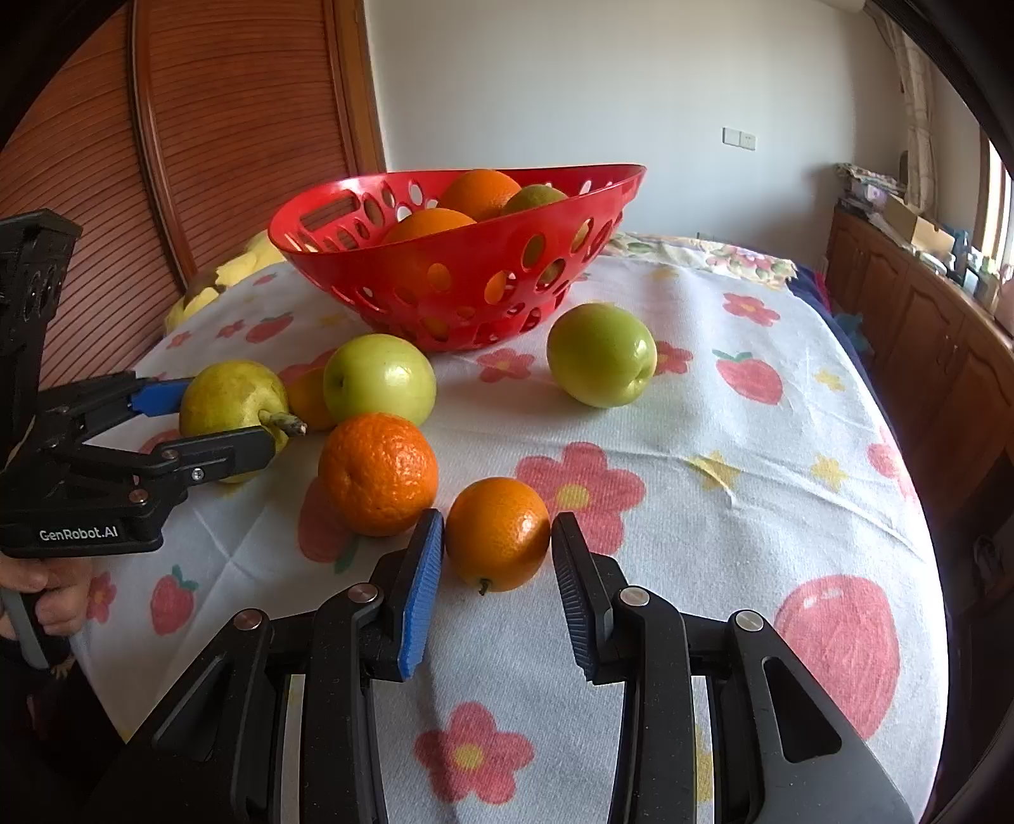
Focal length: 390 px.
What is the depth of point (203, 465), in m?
0.113
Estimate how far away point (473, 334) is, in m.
0.217
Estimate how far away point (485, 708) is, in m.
0.096
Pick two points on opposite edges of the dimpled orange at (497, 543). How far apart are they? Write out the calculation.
Real size: about 3.7 cm
Edge pixels: (497, 477), (497, 592)
Size in pixels = 592 - 477 = 115 px
